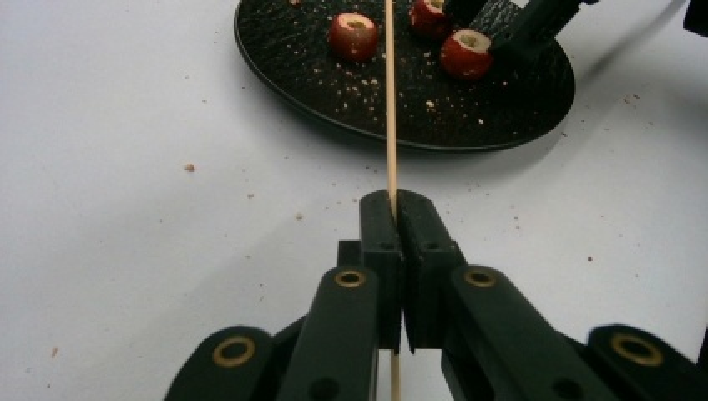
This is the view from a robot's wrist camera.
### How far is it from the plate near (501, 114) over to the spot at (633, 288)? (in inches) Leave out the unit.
4.1

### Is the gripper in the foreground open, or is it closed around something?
Closed around a thin stick

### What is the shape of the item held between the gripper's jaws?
Long, thin and straight

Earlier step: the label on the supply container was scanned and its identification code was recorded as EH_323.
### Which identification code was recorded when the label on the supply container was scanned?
The recorded identification code was EH_323.

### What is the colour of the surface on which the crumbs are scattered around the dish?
The surface is white.

